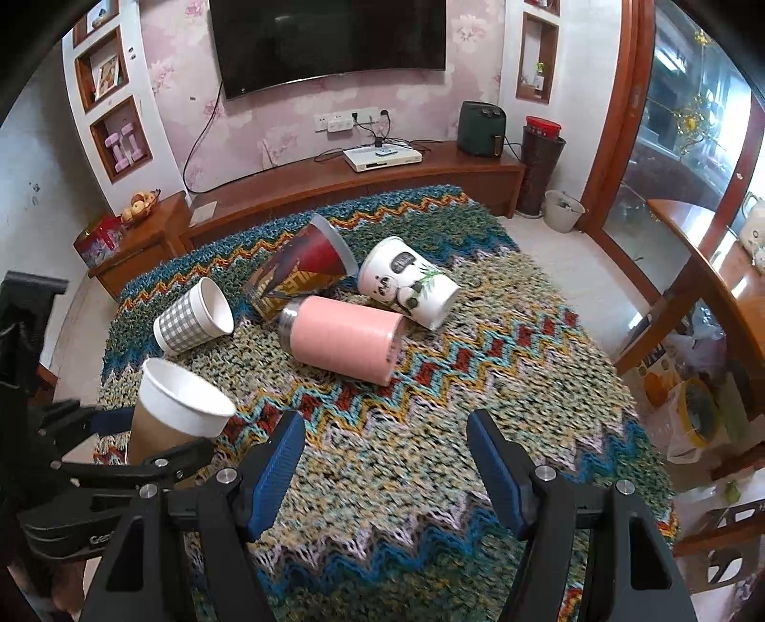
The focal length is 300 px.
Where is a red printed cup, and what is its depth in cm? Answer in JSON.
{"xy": [303, 267], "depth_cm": 28.5}
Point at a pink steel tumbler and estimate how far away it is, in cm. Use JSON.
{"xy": [344, 337], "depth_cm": 23.8}
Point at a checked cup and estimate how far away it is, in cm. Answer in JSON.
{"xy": [193, 322], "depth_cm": 26.3}
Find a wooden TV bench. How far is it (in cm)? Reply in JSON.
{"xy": [363, 184], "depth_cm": 112.8}
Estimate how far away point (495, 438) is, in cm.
9.6
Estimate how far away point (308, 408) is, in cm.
26.0
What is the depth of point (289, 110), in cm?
104.5
